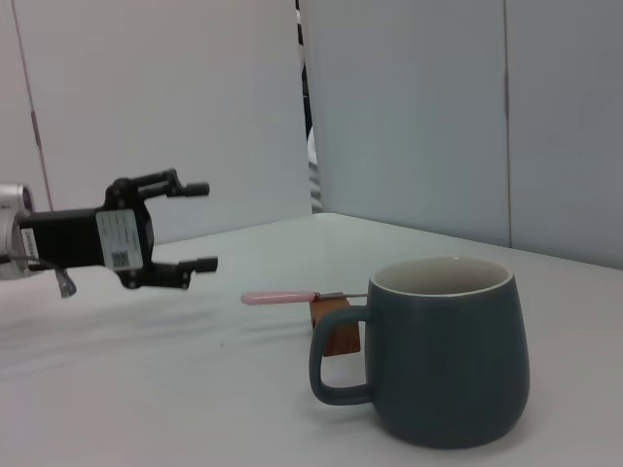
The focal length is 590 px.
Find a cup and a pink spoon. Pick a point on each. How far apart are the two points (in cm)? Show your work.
Cup: at (446, 386), depth: about 30.9 cm
Pink spoon: at (302, 296), depth: about 49.2 cm
Difference across the image: about 8.5 cm
Depth difference = 49.2 - 30.9 = 18.3 cm
Distance = sqrt(difference across the image^2 + depth difference^2) = sqrt(8.5^2 + 18.3^2) = 20.2 cm
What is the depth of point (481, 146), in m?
0.729
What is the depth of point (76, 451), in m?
0.352
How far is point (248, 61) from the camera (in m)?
0.931
